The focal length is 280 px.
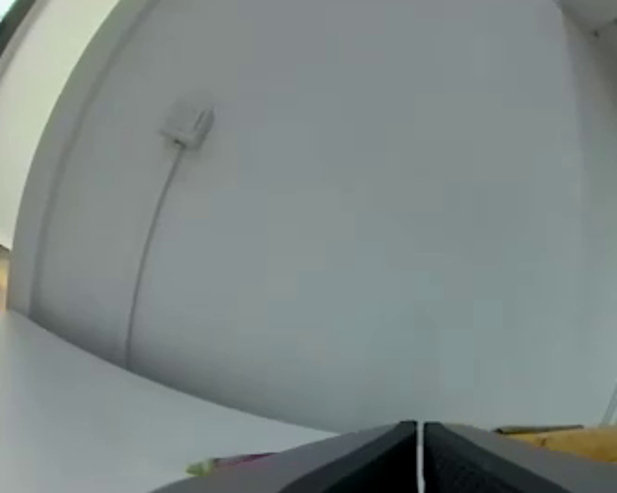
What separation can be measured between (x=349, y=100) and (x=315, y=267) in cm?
39.3

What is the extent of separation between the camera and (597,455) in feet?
1.813

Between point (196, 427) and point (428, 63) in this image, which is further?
point (428, 63)

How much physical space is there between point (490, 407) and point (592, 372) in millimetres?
601

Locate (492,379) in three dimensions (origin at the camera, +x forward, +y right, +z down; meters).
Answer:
(0.627, 0.520, 0.395)

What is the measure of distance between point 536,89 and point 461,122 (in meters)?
0.371

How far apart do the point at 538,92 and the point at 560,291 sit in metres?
0.694

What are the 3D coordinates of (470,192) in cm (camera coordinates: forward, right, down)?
(64.4, 40.8, -15.9)

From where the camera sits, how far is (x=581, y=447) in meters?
0.555

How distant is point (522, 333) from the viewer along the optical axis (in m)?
0.639

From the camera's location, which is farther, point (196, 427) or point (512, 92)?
point (512, 92)

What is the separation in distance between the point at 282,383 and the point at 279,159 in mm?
492

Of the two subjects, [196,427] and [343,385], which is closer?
[196,427]

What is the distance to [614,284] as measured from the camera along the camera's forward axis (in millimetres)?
673

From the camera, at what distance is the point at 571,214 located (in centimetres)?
66.2

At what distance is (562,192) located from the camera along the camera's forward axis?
661 mm

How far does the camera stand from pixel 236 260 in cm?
62.0

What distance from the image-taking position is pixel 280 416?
604 mm

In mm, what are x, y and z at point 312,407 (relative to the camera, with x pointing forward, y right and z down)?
(608, -13, 375)

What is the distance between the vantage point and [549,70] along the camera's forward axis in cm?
66.5

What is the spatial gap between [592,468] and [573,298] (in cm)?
104.9
